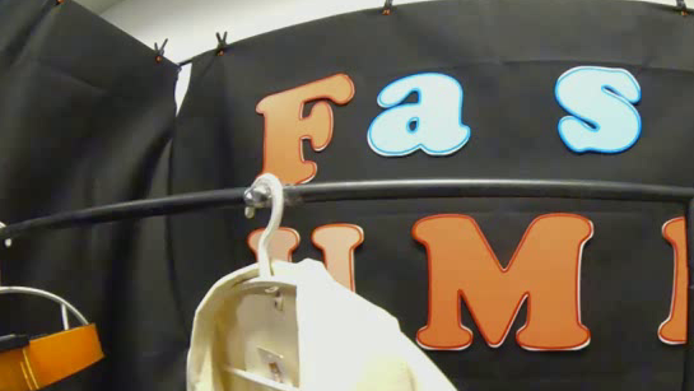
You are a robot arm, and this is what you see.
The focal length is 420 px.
1. Compare pixel column 344, row 246 with pixel column 190, row 294: which one is closer to the camera? Use a full sentence.
Pixel column 344, row 246 and pixel column 190, row 294 differ in depth, and the closer of them is pixel column 344, row 246.
2. Guess how far pixel column 437, row 64 is from the lens. A rough figure will do. Use a full sentence.
Measured from the camera, pixel column 437, row 64 is 40 inches away.
3. Calculate the distance from pixel column 437, row 64 to pixel column 344, row 246. A rough figure will do. Use a full sentence.
The estimated distance from pixel column 344, row 246 to pixel column 437, row 64 is 23 inches.
4. What's the depth of pixel column 679, row 373 in this frame? A rough figure will do. Use a full sentence.
Measured from the camera, pixel column 679, row 373 is 23 inches away.
5. So how far away from us is pixel column 493, row 372 in this picture? A rough figure will do. Use a full sentence.
The camera sees pixel column 493, row 372 at a depth of 29 inches.
